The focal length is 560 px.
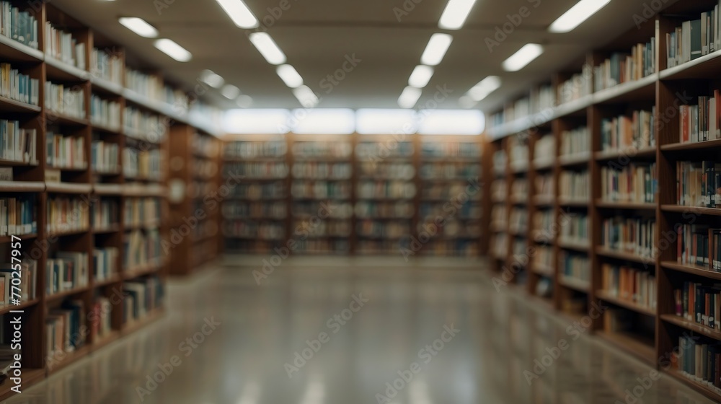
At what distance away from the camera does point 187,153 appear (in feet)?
31.4

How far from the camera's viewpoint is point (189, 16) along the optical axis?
16.9ft

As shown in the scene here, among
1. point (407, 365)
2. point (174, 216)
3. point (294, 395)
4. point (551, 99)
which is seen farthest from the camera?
point (174, 216)

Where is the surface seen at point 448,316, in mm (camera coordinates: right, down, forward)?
(1098, 1421, 6992)

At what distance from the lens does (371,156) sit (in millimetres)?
12273

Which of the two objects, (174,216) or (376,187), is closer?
(174,216)

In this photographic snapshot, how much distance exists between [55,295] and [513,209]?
7.20 metres

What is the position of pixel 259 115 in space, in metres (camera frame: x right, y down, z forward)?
(-2.17, -1.86, 12.14)

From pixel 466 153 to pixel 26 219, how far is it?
9.32 m

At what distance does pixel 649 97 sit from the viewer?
18.8ft

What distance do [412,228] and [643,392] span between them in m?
8.12

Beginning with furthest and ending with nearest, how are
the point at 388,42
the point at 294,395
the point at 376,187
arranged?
the point at 376,187 > the point at 388,42 > the point at 294,395

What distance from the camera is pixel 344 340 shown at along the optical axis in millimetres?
5781

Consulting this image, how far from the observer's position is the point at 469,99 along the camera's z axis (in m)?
9.89

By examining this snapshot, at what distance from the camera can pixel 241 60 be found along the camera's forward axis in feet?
23.0

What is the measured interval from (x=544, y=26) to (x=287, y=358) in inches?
156

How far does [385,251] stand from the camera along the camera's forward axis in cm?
1224

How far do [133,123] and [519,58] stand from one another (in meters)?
4.65

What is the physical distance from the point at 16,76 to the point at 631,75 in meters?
5.34

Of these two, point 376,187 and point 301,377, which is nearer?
point 301,377

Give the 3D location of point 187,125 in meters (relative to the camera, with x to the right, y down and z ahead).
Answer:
(-2.94, -1.29, 9.53)

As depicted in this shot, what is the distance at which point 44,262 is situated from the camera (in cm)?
444

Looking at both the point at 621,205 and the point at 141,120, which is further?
the point at 141,120
